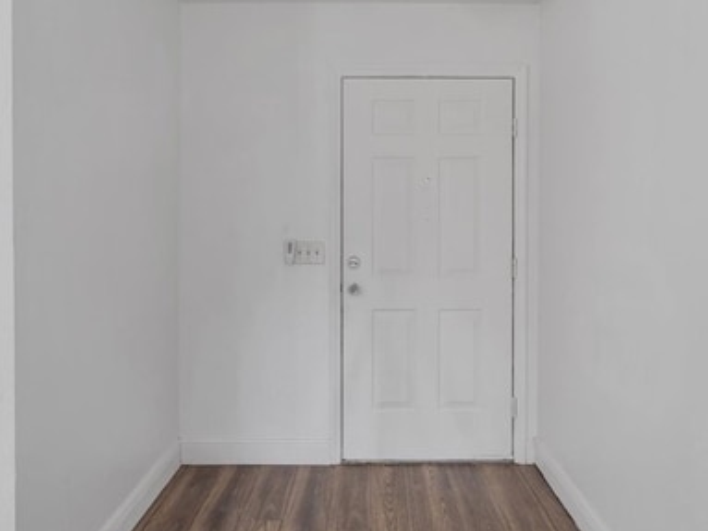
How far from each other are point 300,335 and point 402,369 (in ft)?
1.76

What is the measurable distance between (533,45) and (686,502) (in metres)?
2.18

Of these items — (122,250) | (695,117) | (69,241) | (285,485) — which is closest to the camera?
(695,117)

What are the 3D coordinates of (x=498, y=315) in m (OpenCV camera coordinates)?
(0.73, 0.24, 3.11)

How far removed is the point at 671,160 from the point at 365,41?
5.77ft

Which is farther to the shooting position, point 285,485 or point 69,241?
point 285,485

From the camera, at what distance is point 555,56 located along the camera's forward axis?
2.76m

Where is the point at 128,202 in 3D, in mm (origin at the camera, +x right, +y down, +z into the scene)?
(-893, -254, 2465)

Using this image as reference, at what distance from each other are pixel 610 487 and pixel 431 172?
159cm

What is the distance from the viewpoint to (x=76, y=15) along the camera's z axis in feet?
6.53

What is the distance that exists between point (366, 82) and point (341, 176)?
1.61 ft

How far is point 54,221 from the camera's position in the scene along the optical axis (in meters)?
1.89

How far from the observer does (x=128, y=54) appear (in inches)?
95.1

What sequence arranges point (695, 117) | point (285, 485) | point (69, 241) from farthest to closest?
1. point (285, 485)
2. point (69, 241)
3. point (695, 117)

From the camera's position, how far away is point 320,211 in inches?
121

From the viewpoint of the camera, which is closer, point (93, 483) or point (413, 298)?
point (93, 483)

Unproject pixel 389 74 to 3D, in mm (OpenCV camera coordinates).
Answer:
(177, -954, 3023)

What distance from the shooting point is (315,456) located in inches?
124

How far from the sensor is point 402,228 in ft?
10.1

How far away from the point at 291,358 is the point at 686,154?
6.80ft

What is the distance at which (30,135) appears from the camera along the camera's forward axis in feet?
5.70

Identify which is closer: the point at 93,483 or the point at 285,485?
the point at 93,483

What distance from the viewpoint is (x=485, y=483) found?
9.59 feet
